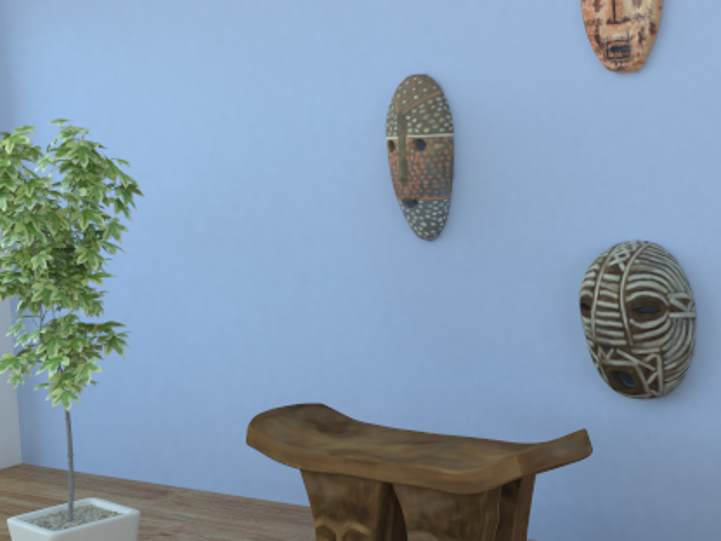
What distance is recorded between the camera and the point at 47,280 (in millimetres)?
4467

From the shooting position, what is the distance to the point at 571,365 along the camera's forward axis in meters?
4.68

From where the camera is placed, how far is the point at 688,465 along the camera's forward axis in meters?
4.46

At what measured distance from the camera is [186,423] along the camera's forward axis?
587 centimetres

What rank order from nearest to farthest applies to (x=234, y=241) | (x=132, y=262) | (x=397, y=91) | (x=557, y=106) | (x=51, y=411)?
(x=557, y=106) → (x=397, y=91) → (x=234, y=241) → (x=132, y=262) → (x=51, y=411)

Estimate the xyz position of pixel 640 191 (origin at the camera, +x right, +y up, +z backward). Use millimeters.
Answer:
(815, 229, -4436)

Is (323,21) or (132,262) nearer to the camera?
(323,21)

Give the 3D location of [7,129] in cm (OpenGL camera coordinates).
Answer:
(-144, 58, -637)

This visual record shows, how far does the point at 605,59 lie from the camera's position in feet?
14.5

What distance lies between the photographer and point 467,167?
15.9 feet

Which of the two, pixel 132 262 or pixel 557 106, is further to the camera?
pixel 132 262

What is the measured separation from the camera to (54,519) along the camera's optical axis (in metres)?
4.74

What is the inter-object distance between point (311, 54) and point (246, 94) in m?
0.34

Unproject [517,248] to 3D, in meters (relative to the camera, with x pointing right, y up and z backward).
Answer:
(0.49, 0.07, -4.76)

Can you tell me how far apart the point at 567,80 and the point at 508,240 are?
0.55m

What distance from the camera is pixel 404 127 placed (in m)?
4.86

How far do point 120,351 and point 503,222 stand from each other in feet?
4.01

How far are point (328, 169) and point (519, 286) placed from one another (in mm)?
855

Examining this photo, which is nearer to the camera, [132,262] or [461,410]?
[461,410]

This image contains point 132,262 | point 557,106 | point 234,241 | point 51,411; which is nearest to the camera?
point 557,106

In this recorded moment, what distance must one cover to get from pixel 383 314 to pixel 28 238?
130cm

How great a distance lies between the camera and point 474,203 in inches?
191

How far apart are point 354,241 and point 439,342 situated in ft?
1.54
